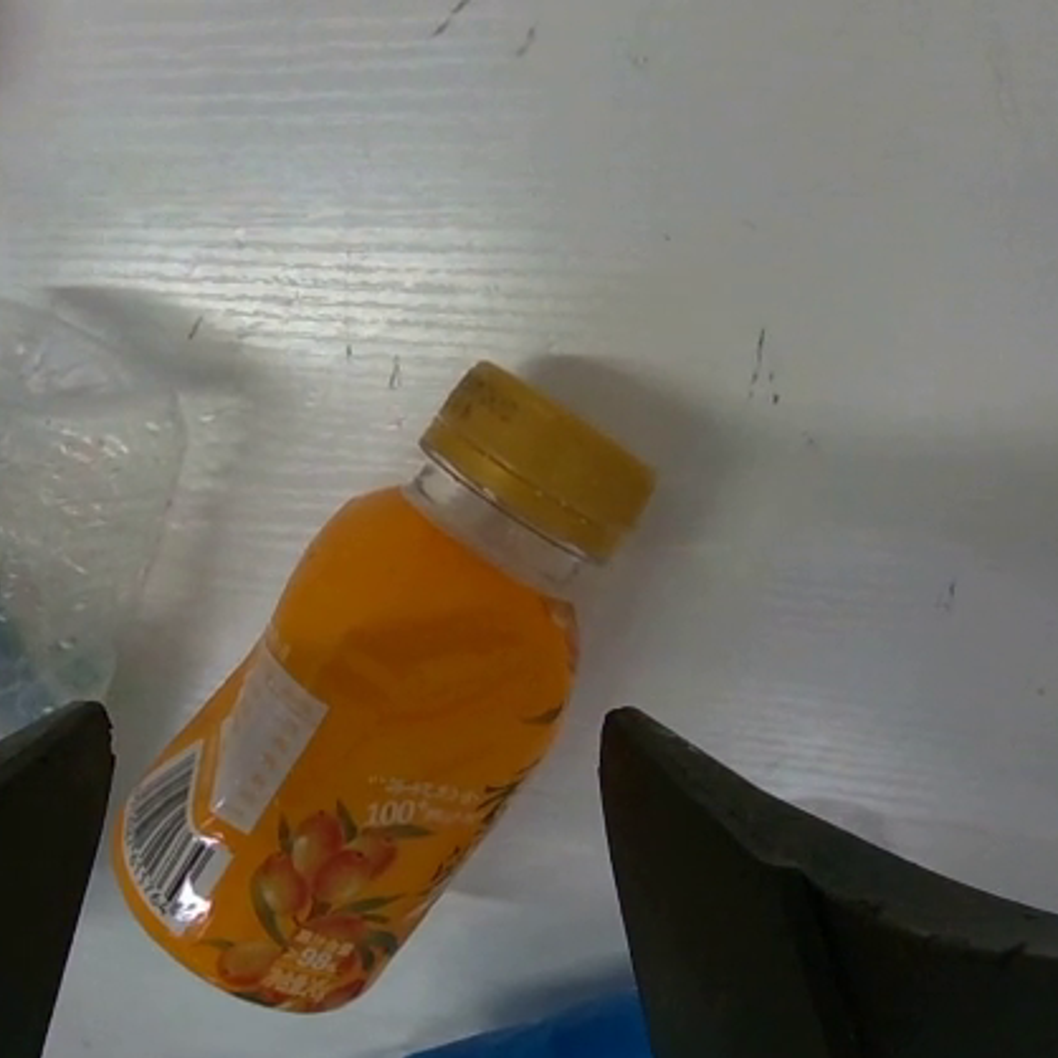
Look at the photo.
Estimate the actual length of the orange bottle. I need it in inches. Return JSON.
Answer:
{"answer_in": 4.5}
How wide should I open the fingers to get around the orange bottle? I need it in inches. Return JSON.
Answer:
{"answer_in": 2.0}
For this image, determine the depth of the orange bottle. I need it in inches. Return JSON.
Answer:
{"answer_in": 6.4}
